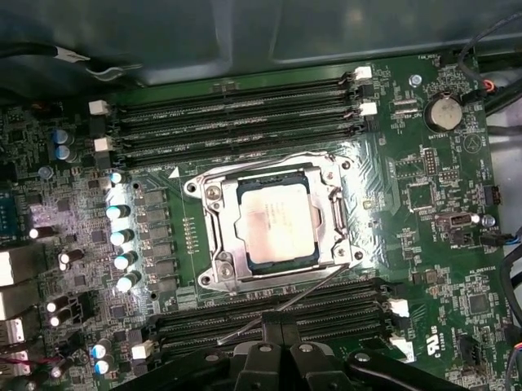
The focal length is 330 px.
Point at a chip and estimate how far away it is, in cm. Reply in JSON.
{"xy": [479, 303], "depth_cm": 20.5}
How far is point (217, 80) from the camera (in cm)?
19.2
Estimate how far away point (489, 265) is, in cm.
20.6
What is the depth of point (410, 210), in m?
0.20
